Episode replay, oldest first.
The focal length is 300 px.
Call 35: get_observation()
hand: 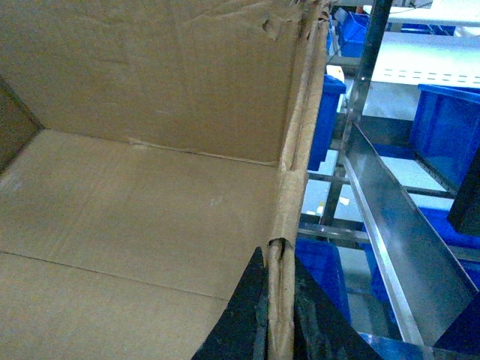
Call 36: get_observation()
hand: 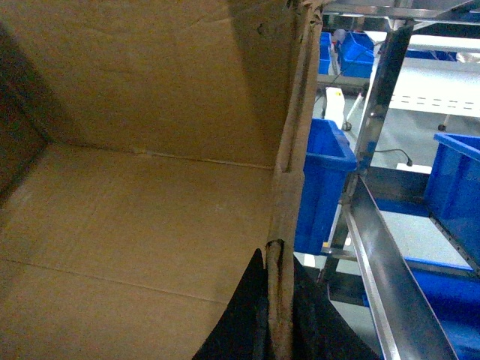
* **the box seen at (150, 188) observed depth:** 309 millimetres.
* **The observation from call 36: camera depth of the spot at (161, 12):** 199 millimetres.
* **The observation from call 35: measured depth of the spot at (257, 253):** 86 millimetres.
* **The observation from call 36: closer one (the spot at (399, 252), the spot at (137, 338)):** The spot at (137, 338).
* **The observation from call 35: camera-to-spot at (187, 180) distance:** 308 millimetres.
